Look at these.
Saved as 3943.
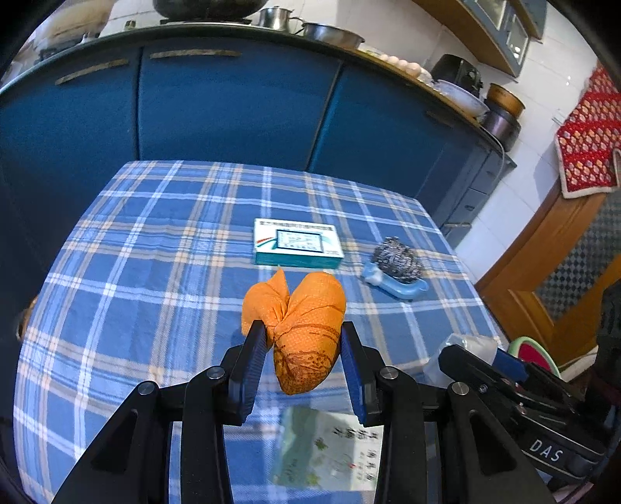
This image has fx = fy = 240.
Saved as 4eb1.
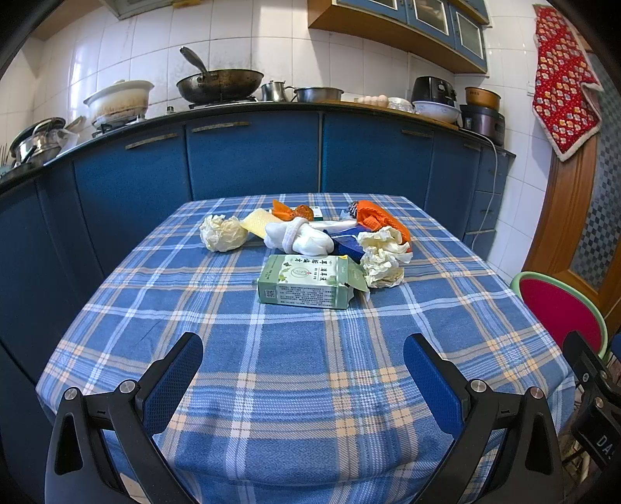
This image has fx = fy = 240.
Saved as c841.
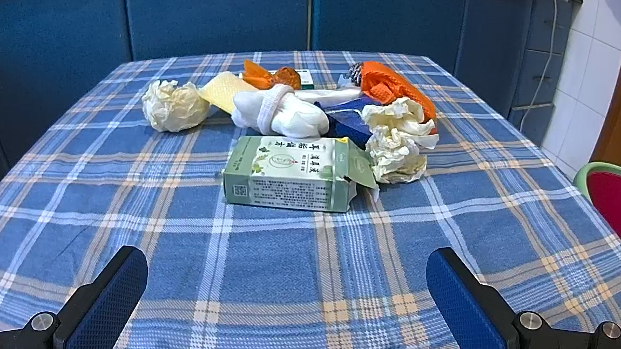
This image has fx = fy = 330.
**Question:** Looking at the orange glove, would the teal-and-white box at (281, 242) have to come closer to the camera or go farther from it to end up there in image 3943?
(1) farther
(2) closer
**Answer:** 2

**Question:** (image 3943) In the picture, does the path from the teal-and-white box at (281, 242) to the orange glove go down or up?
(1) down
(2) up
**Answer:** 1

